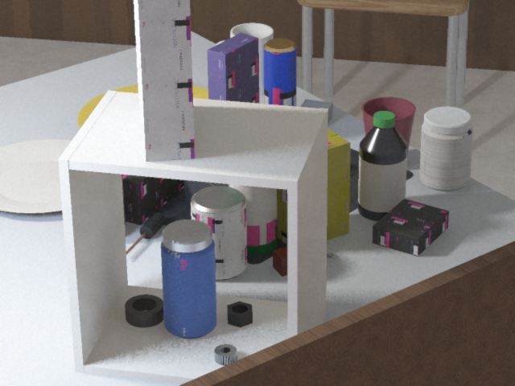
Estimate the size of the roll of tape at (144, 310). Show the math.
Real span ≈ 4.7 cm
Edges: (126, 312), (162, 310)
Span in pixels = sqrt((162 - 126)^2 + (312 - 310)^2) = 36 px
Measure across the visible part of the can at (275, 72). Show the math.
Real span ≈ 5.1 cm
Edges: (264, 72), (296, 72)
Span in pixels = 296 - 264 = 32 px
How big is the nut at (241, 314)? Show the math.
Real span ≈ 3.2 cm
Edges: (227, 314), (252, 314)
Span in pixels = 252 - 227 = 25 px
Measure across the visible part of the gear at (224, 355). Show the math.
Real span ≈ 2.8 cm
Edges: (214, 355), (236, 355)
Span in pixels = 236 - 214 = 22 px
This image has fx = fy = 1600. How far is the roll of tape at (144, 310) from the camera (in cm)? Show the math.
Distance = focal length * real span / span in pixels = 1600 * 4.7 / 36 = 208.9 cm
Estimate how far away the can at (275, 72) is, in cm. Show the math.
Distance = focal length * real span / span in pixels = 1600 * 5.1 / 32 = 255.0 cm
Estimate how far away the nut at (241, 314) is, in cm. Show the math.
Distance = focal length * real span / span in pixels = 1600 * 3.2 / 25 = 204.8 cm
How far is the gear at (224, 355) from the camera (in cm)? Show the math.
Distance = focal length * real span / span in pixels = 1600 * 2.8 / 22 = 203.6 cm
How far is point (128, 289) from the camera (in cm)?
213.4
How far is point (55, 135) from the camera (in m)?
2.572
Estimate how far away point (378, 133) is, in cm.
226.5
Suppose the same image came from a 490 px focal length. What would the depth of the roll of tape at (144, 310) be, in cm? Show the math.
Distance = focal length * real span / span in pixels = 490 * 4.7 / 36 = 64.0 cm
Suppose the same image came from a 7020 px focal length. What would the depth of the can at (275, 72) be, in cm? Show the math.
Distance = focal length * real span / span in pixels = 7020 * 5.1 / 32 = 1118.8 cm
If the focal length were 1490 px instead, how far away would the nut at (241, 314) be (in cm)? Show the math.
Distance = focal length * real span / span in pixels = 1490 * 3.2 / 25 = 190.7 cm
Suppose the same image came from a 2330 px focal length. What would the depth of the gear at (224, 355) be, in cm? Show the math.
Distance = focal length * real span / span in pixels = 2330 * 2.8 / 22 = 296.5 cm
